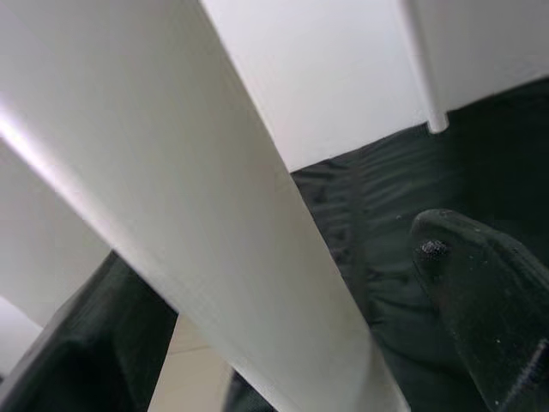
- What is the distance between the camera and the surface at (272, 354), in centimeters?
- 7.0 centimeters.
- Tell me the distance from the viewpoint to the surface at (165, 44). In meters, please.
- 0.060 meters.
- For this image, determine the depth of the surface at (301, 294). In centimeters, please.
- 7.1 centimeters.
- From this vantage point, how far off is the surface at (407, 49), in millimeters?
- 510 millimeters.
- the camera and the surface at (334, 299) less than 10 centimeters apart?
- Yep.
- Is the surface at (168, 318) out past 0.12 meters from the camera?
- Nope.
